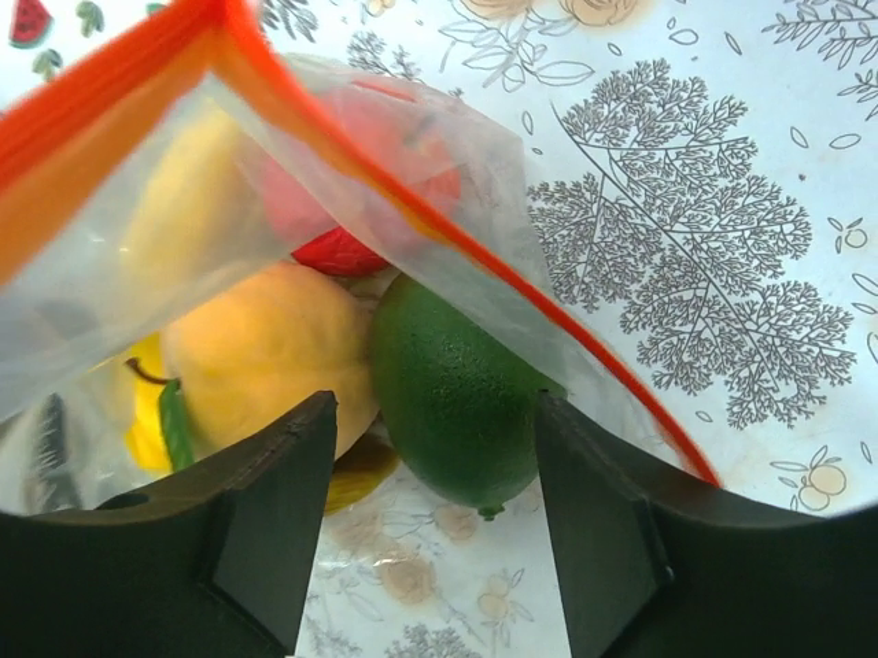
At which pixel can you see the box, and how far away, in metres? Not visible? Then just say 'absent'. absent
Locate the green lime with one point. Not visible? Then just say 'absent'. (453, 384)
